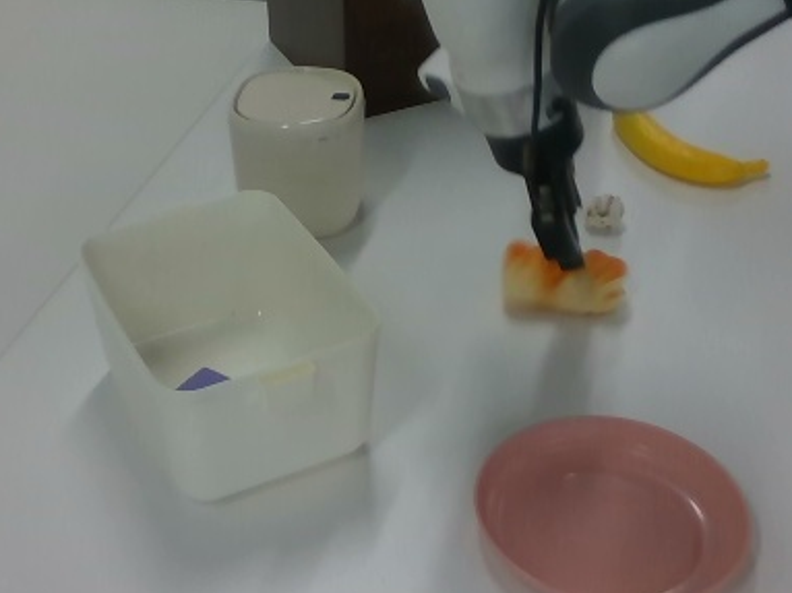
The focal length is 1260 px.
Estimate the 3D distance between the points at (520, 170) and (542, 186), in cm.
2.5
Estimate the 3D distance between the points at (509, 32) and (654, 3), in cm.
12.4
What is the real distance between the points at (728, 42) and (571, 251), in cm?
26.6
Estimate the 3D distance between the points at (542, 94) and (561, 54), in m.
0.112
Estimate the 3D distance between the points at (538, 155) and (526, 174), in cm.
2.3
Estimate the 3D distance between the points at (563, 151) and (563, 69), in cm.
16.7
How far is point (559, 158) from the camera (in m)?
0.992
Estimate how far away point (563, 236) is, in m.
1.015
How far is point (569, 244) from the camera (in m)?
1.025
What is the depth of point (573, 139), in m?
0.991
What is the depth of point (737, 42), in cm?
80.5
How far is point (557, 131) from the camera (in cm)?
97.3
